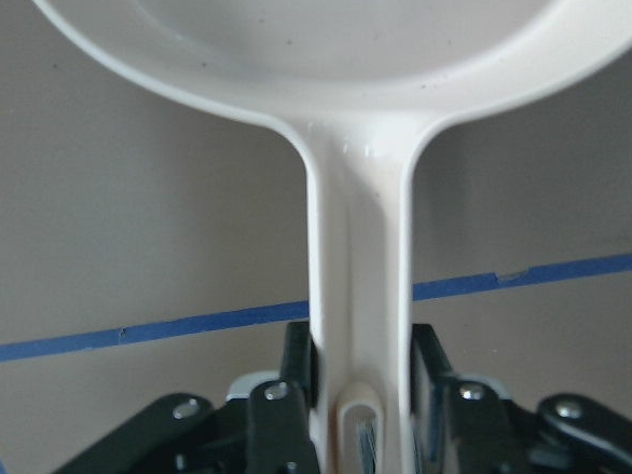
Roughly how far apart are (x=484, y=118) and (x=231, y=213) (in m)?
0.123

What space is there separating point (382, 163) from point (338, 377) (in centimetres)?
6.5

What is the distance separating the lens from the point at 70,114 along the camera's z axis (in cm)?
21.7

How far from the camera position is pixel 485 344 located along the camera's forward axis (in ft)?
0.836

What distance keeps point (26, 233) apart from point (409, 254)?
18.3 cm

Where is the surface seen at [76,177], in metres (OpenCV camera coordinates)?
(-0.108, -0.027, 0.226)

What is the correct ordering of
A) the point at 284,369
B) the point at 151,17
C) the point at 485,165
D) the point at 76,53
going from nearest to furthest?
1. the point at 284,369
2. the point at 151,17
3. the point at 76,53
4. the point at 485,165

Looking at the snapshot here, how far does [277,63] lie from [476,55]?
0.247ft

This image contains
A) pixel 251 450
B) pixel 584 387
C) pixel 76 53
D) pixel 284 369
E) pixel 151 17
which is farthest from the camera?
pixel 584 387

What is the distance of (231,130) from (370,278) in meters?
0.108

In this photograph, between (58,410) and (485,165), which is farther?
(58,410)

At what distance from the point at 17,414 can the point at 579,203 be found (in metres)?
0.303

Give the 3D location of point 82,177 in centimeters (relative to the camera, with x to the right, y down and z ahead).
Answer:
(-10.5, -2.7, 22.6)

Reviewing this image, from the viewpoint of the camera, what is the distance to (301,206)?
23.3 centimetres

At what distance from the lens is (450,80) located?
0.186 meters

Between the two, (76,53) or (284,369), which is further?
(76,53)

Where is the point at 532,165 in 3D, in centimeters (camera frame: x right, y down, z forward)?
(10.0, -3.3, 22.9)

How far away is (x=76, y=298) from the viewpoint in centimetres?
24.4

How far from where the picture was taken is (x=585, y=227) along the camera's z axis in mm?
238

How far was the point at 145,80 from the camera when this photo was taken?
152 mm

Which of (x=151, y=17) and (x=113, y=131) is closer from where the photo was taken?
(x=151, y=17)

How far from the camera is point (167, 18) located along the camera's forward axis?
183 millimetres

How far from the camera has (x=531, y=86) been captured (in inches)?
6.37
